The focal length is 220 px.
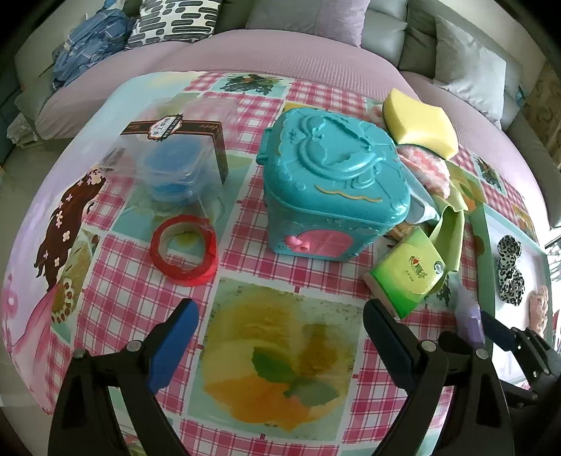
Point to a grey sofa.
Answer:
(386, 19)

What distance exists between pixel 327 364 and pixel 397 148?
0.24m

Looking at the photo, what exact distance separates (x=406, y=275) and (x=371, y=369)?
0.08m

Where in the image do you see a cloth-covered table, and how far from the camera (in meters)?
[244, 281], 0.158 meters

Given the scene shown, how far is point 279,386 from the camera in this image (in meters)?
0.12

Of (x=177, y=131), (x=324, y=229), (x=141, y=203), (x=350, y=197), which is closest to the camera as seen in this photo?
(x=350, y=197)

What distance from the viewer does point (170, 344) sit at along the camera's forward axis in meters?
0.07

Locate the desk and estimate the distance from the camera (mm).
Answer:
(114,281), 143 mm

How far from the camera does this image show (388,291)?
5.45 inches

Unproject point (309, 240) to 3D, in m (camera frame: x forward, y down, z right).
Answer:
(0.135, 0.007, 0.018)

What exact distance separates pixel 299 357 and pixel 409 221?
142mm

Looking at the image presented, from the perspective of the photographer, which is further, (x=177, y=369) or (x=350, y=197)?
(x=177, y=369)

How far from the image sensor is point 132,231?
0.545 ft

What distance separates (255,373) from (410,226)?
0.18m

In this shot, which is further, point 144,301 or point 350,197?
point 144,301

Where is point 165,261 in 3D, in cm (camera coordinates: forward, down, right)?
(14.1, 2.3, -8.4)

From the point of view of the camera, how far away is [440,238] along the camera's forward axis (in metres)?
0.16

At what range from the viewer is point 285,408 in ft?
0.38

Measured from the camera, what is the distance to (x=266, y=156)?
10.9cm

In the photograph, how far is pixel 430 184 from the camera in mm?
188
